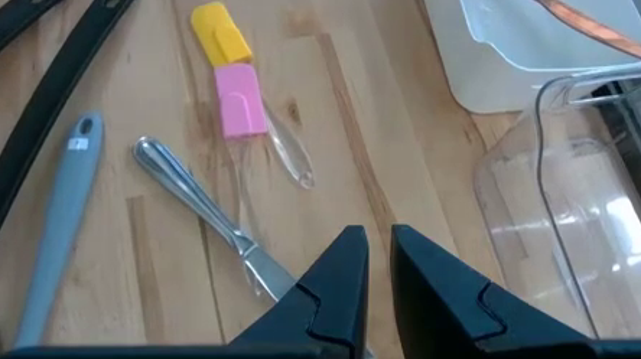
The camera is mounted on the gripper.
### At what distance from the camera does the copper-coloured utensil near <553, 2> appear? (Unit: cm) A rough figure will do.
Roughly 38 cm.

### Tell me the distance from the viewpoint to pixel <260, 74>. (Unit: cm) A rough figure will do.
37 cm or so.

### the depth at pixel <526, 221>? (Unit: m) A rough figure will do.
Roughly 0.36 m from the viewpoint.

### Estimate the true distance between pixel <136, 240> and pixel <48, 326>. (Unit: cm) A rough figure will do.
Close to 7 cm.

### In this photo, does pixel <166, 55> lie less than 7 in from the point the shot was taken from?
no

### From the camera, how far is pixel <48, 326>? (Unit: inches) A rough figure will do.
About 11 in.

